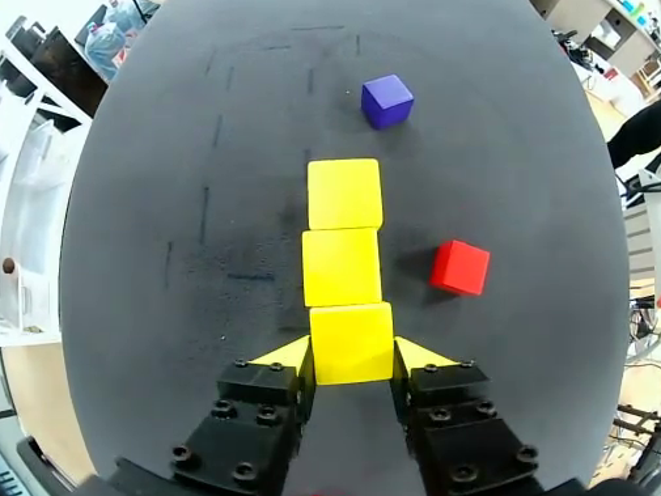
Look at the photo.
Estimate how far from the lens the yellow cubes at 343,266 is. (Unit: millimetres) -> 105
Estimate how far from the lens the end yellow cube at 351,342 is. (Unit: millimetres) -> 100
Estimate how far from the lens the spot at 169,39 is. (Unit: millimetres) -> 251
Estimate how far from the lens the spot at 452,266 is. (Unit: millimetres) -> 167
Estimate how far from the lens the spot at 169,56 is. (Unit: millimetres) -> 244
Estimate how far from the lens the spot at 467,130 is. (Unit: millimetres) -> 212
